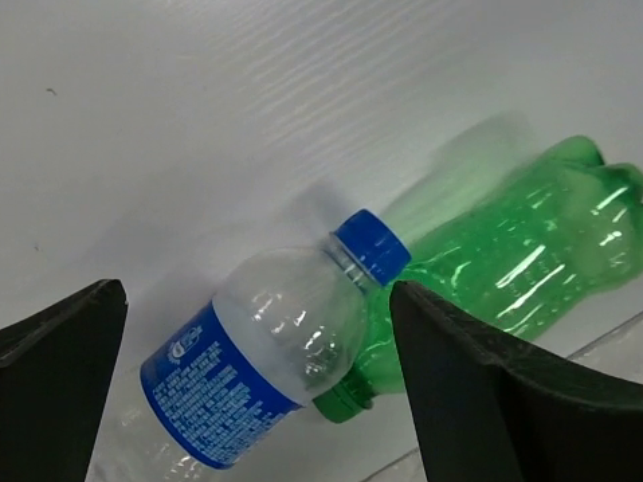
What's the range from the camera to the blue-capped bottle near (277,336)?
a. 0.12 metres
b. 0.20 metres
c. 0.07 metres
b. 0.20 metres
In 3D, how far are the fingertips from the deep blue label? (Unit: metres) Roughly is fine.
0.06 metres
